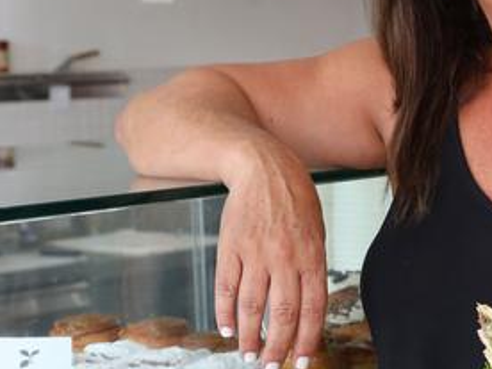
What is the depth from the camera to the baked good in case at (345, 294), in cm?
198.8
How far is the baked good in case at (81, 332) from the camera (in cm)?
175.8
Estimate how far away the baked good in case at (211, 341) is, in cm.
182.7
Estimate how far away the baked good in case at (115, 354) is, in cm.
174.5
